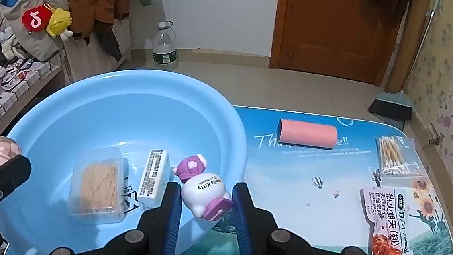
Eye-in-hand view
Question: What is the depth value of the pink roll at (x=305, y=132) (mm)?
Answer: Approximately 323 mm.

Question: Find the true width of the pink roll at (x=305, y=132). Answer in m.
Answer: 0.035 m, roughly.

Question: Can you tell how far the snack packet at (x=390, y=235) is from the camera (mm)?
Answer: Somewhere near 208 mm.

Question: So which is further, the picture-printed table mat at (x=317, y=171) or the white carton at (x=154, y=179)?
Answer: That would be the picture-printed table mat.

